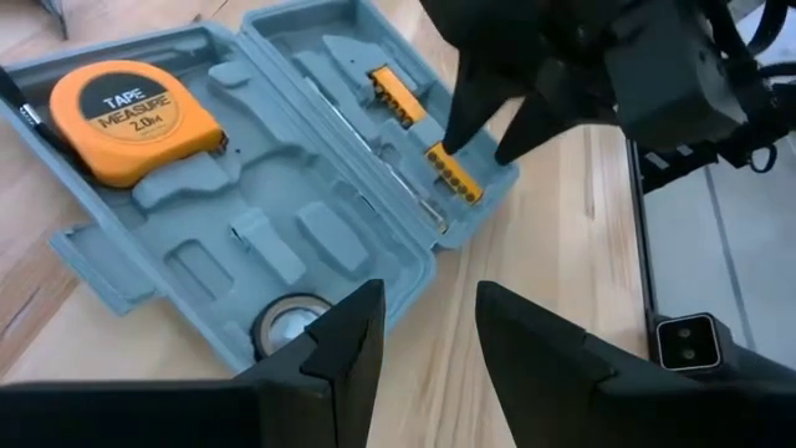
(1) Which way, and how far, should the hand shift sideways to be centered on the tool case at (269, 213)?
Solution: 8.3 centimeters to the left
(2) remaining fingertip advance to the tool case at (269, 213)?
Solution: about 11.3 centimeters
